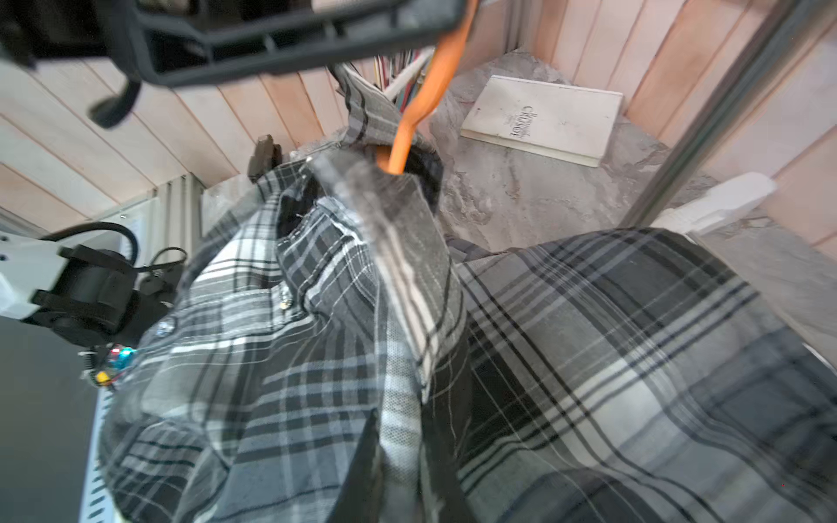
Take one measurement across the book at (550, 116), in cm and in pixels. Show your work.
Real size: about 22.6 cm
Endpoints: (476, 99), (612, 131)
Size in pixels = sqrt((612 - 476)^2 + (131 - 99)^2) = 140 px
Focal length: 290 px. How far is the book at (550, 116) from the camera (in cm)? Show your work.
Distance from the camera = focal length * real size / size in pixels = 290 * 22.6 / 140 = 46.8 cm
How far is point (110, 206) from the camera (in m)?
0.581
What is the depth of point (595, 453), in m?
0.133
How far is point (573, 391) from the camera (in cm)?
14.1
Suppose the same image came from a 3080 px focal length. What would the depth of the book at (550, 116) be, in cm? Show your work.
Distance from the camera = focal length * real size / size in pixels = 3080 * 22.6 / 140 = 497.2 cm
